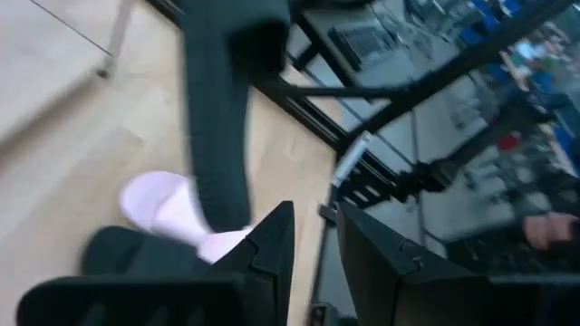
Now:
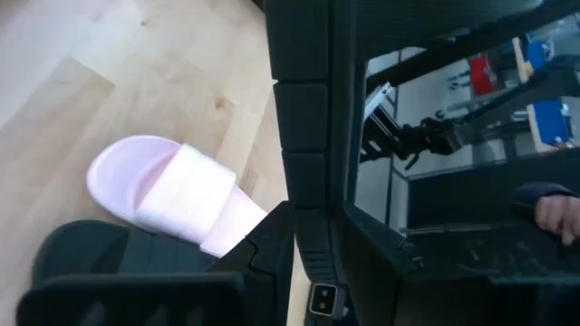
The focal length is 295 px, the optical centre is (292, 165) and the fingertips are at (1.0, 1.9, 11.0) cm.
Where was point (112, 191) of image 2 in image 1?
[137, 207]
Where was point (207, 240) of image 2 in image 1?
[204, 247]
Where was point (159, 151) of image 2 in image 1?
[173, 182]
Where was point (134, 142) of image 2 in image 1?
[154, 176]
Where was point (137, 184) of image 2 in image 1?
[156, 203]
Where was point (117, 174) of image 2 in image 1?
[141, 196]
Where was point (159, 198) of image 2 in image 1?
[171, 214]
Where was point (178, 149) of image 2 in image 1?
[186, 180]
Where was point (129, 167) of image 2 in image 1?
[150, 192]
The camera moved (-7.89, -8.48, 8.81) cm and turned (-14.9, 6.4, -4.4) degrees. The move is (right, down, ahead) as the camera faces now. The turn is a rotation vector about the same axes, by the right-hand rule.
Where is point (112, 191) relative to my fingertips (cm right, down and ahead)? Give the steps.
Same point in image 1: (137, 207)
Lens distortion: small
Corrected for the turn = (137, 207) rotated by (14.9, -6.4, 4.4) degrees = (92, 116)
Parallax in y = 116 - 191 = -75 px
Pixels from centre = 116 - 165 = -49 px
Depth = (focal length · move down - pixels from centre · move ahead) / parallax = (295 · (-8.48) - (-49) · 8.81) / (-75) = (-2501.6 - (-431.69)) / (-75) = -2069.91 / (-75) = 27.6 cm
Right of the camera ≈ -17.0 cm
Down from the camera ≈ 2.4 cm
From the fingertips = (right, down, depth) - fingertips = (-17.0, 2.4, 27.6) - (1.0, 1.9, 11.0) = (-18.0, 0.5, 16.6) cm
Between the fingers? no
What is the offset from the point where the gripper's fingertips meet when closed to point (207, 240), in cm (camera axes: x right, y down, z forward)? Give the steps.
Same point in image 1: (204, 247)
Lens distortion: small
Corrected for the turn = (204, 247) rotated by (14.9, -6.4, 4.4) degrees = (167, 162)
Parallax in y = 162 - 240 = -78 px
Pixels from centre = 162 - 165 = -3 px
Depth = (focal length · move down - pixels from centre · move ahead) / parallax = (295 · (-8.48) - (-3) · 8.81) / (-78) = (-2501.6 - (-26.43)) / (-78) = -2475.17 / (-78) = 31.7 cm
Right of the camera = (x - centre x) · depth / focal length = (207 - 292) · 31.7 / 295 = -9.1 cm
Down from the camera = (y - centre y) · depth / focal length = (240 - 165) · 31.7 / 295 = 8.1 cm
From the fingertips = (right, down, depth) - fingertips = (-9.1, 8.1, 31.7) - (1.0, 1.9, 11.0) = (-10.1, 6.2, 20.7) cm
Between the fingers? no
